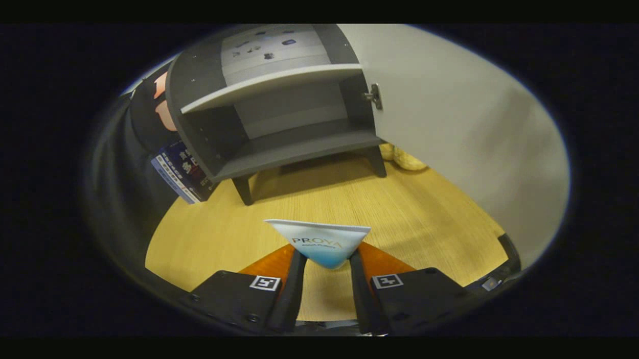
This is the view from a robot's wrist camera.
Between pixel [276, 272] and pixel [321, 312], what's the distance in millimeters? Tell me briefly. About 92 millimetres apart.
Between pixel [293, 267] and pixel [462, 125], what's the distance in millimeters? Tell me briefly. About 157 millimetres apart.
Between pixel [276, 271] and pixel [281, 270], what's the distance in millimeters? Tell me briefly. About 3 millimetres apart.
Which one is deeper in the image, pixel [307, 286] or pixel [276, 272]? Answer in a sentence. My answer is pixel [307, 286].
